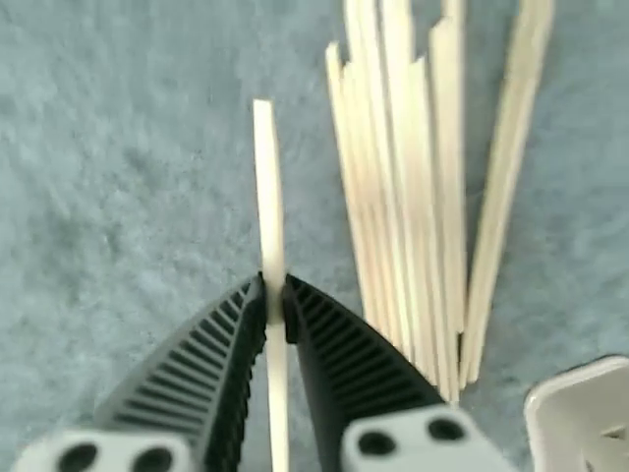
the spot at pixel (441, 319) distance from lens: 22 cm
depth of the spot at pixel (412, 62): 19 cm
the spot at pixel (47, 99) depth: 18 cm
the spot at pixel (523, 174) depth (from camera): 22 cm
camera-to-spot at pixel (477, 73) distance: 20 cm
the spot at pixel (322, 206) distance from viewpoint: 21 cm
lens-to-spot at pixel (231, 162) distance: 20 cm
